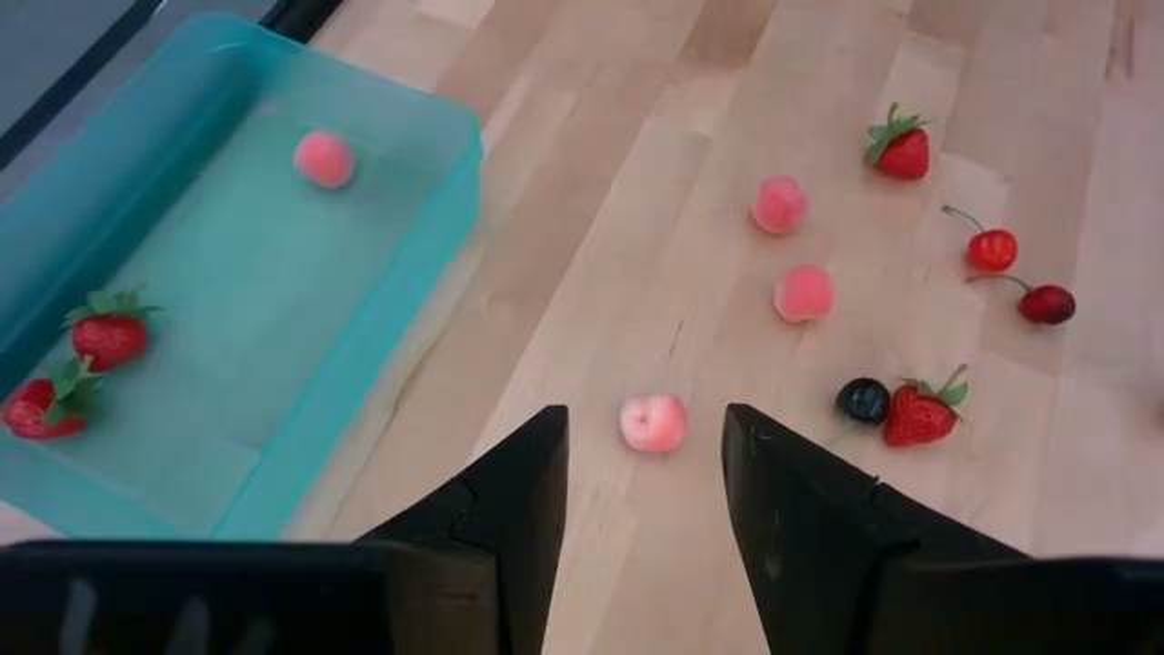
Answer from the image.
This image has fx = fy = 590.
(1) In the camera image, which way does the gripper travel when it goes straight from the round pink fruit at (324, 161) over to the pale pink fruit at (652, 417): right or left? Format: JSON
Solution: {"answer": "right"}
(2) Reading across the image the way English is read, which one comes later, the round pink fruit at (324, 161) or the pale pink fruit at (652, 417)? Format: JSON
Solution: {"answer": "the pale pink fruit"}
